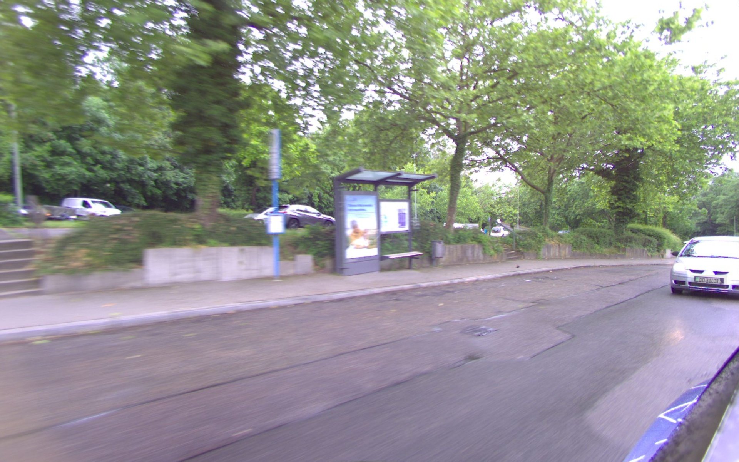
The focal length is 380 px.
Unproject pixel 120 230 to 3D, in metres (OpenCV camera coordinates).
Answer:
(-5.09, 0.07, 7.97)

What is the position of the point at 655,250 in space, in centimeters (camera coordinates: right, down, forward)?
(2020, 158, 2653)

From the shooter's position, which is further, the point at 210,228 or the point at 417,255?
the point at 417,255

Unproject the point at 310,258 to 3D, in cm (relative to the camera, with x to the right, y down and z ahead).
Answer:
(-146, 82, 1038)

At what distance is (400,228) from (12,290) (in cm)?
924

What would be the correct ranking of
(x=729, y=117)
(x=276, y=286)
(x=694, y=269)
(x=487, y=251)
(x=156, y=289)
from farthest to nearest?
(x=729, y=117) → (x=487, y=251) → (x=694, y=269) → (x=276, y=286) → (x=156, y=289)

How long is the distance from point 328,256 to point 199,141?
4.62 m

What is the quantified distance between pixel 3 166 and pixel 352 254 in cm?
2595

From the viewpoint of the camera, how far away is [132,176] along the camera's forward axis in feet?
103

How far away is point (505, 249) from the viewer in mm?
17139

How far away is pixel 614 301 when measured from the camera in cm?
869

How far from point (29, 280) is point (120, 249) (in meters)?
1.45

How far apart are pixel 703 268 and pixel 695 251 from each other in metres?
0.96

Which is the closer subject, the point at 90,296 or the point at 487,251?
the point at 90,296

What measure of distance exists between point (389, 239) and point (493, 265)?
15.0 ft

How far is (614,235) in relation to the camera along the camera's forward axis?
23.9 m

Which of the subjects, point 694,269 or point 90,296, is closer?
point 90,296

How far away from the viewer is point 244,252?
9.17m

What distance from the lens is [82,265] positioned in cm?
719

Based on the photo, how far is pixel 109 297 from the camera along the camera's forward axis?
6803 mm

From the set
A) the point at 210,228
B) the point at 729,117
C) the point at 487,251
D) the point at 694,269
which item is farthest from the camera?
the point at 729,117

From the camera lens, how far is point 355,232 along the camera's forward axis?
10.8 meters

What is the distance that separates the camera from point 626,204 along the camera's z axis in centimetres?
2435
